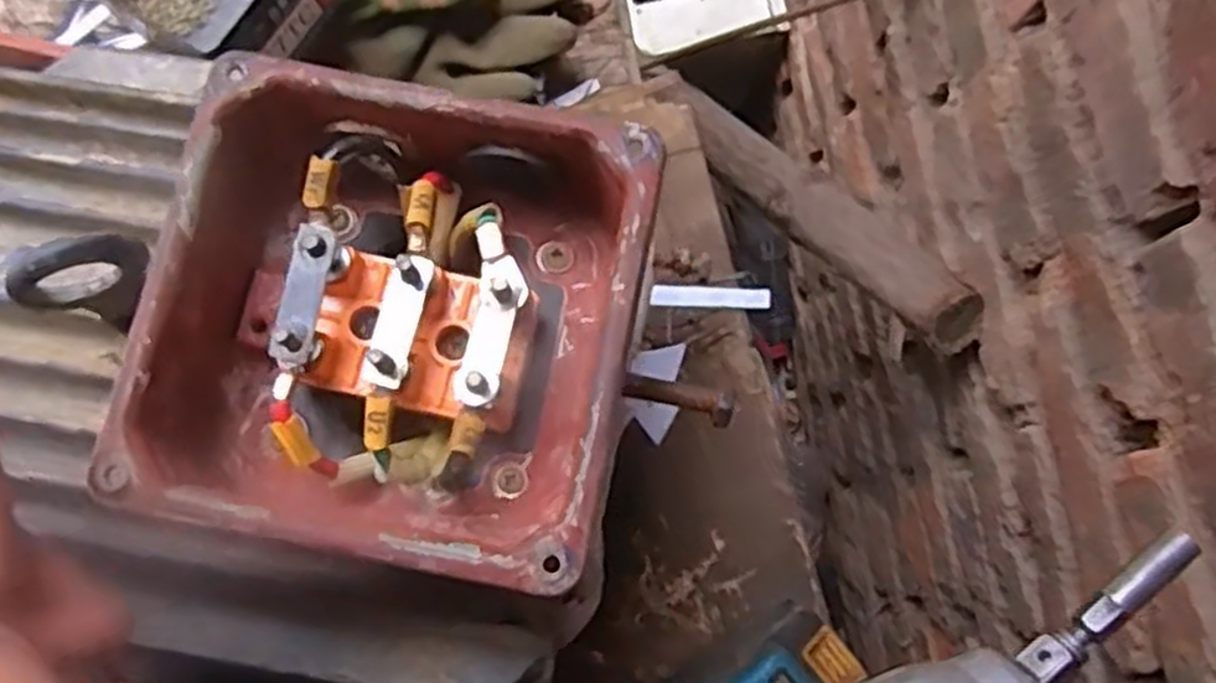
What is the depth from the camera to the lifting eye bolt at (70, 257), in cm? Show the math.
Opposite edges: (5, 266), (145, 276)
Actual size across the view ≈ 3.8 cm
Apparent size = √((145 - 5)² + (276 - 266)²) = 140 px
Focal length ≈ 910 px
Depth = focal length · actual size / apparent size = 910 · 3.8 / 140 = 24.7 cm
